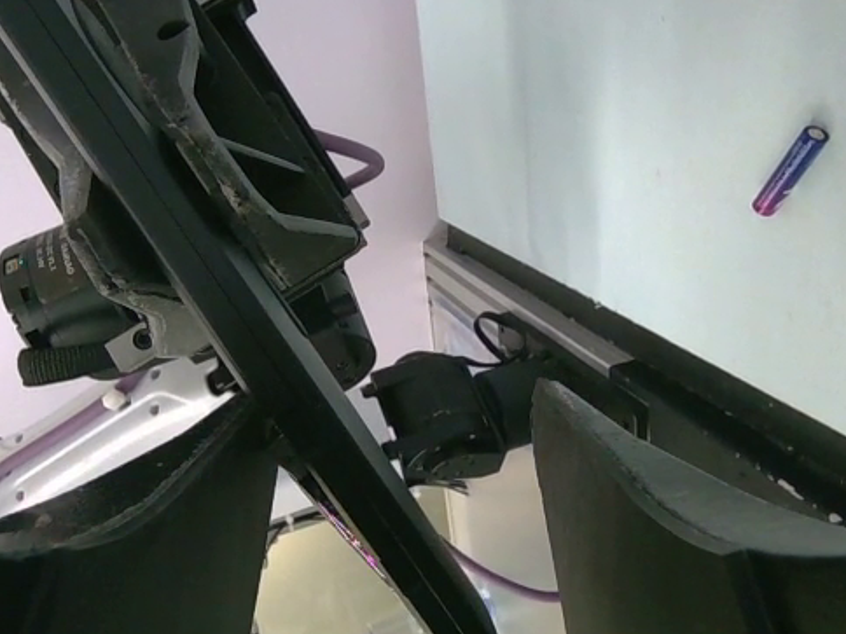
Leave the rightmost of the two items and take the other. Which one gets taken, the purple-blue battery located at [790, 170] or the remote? the remote
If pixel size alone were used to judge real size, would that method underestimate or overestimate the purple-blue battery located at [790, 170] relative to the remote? underestimate
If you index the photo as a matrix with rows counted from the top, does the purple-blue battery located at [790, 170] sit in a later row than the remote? no
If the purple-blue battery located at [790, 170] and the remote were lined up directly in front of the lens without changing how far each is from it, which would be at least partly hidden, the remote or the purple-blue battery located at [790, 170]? the purple-blue battery
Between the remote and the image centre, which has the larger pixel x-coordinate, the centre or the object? the centre
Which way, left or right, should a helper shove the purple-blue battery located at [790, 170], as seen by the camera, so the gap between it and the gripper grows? right
